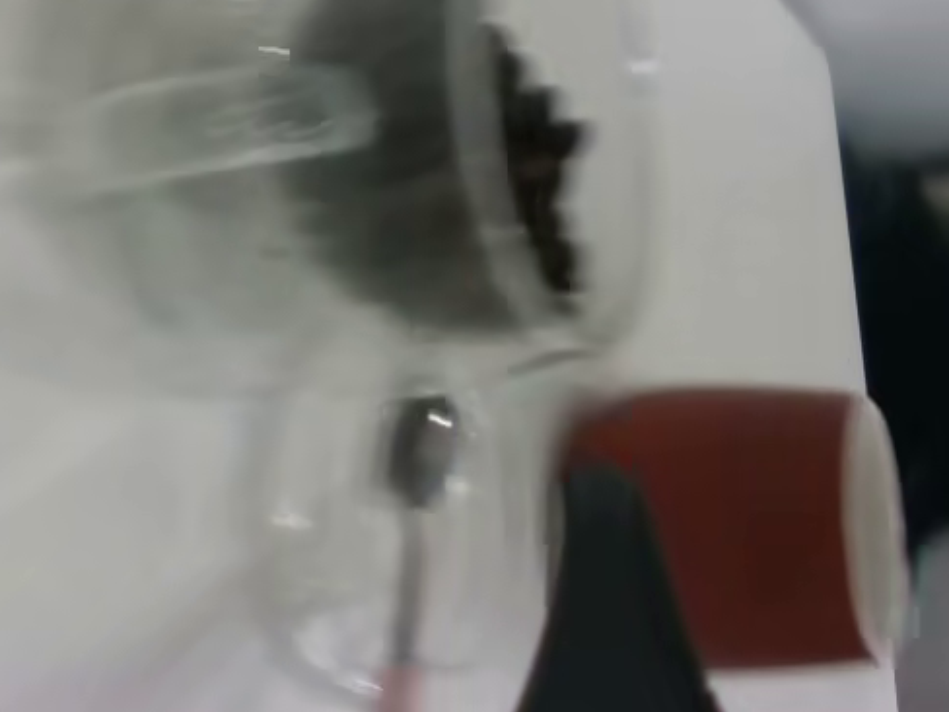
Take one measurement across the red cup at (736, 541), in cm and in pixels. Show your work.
Real size ≈ 8.1 cm
Endpoints: (727, 389), (744, 667)
Size in pixels = sqrt((744 - 727)^2 + (667 - 389)^2) = 279 px
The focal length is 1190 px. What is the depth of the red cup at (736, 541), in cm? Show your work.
Distance from the camera = focal length * real size / size in pixels = 1190 * 8.1 / 279 = 34.5 cm
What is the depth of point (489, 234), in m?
0.185
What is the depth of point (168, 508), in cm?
22.9
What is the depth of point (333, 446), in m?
0.275
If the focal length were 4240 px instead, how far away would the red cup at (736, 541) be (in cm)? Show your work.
Distance from the camera = focal length * real size / size in pixels = 4240 * 8.1 / 279 = 123.1 cm
